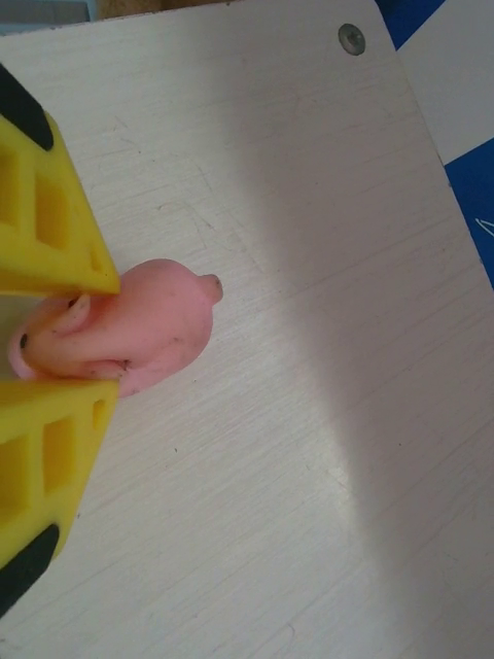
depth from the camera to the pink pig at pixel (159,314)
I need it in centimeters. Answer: About 8.9 cm.
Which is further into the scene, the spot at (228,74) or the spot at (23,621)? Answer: That's the spot at (228,74).
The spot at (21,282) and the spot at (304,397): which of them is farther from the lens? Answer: The spot at (304,397) is more distant.
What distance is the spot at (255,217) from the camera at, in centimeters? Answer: I'd estimate 12.7 cm.
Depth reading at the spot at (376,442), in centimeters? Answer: Depth: 13.7 cm.
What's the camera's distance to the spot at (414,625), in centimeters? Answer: About 13.6 cm from the camera.
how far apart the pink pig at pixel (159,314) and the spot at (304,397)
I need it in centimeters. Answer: I'd say 6.0 cm.
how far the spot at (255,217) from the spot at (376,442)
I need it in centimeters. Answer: Looks like 8.5 cm.
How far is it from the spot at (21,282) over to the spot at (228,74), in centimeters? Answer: 9.7 cm or so.
